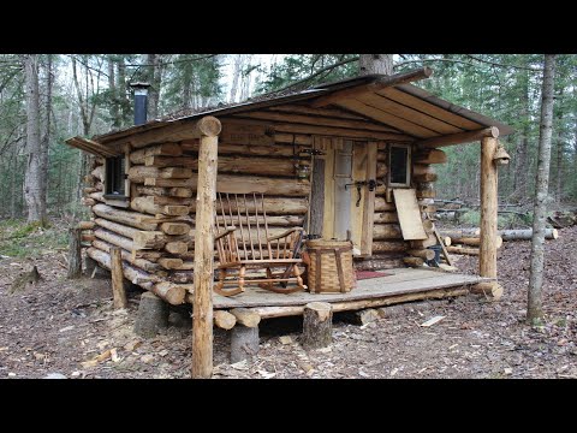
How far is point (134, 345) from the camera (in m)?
6.242
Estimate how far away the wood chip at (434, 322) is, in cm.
651.2
